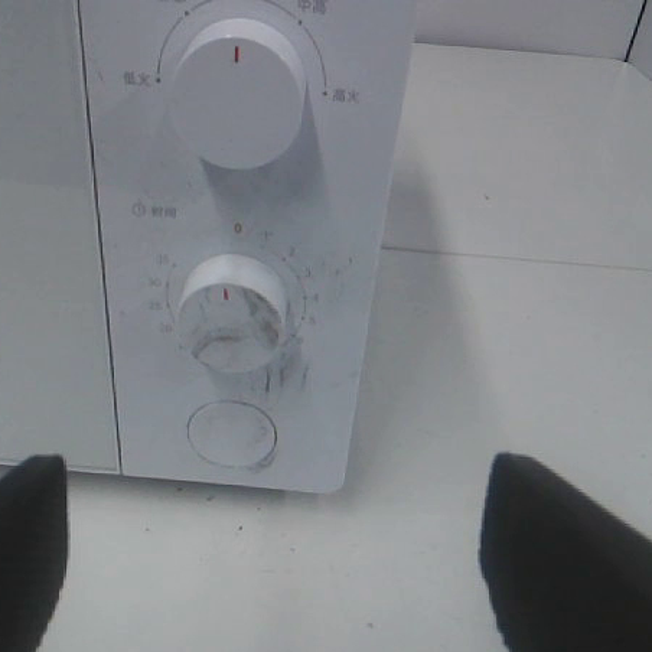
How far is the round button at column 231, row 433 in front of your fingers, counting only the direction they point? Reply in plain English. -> The remaining forward travel before the fingers are even with the round button at column 231, row 433 is 15.0 centimeters.
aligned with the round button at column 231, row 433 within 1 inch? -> no
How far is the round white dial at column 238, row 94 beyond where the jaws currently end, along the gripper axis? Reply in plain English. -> The along-axis distance from the fingertips to the round white dial at column 238, row 94 works out to 10.3 centimeters.
